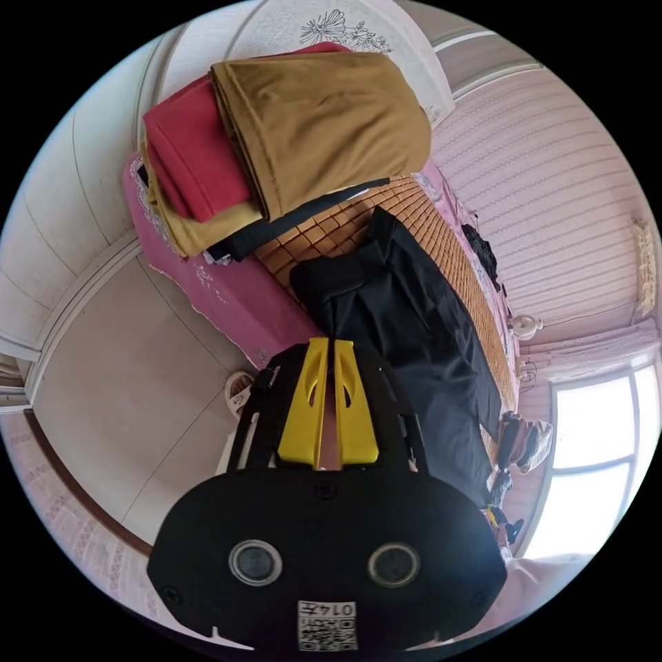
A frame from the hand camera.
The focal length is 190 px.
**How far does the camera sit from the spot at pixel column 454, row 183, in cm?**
Close to 129.2 cm.

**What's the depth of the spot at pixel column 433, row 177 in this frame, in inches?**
It's 38.1 in away.

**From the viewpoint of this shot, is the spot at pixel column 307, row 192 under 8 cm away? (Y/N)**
N.

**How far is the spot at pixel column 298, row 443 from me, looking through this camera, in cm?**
Depth: 6.3 cm.

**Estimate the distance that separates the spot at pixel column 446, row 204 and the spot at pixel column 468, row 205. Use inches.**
About 36.8 in apart.

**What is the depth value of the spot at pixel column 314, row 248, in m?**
Looks like 0.284 m.

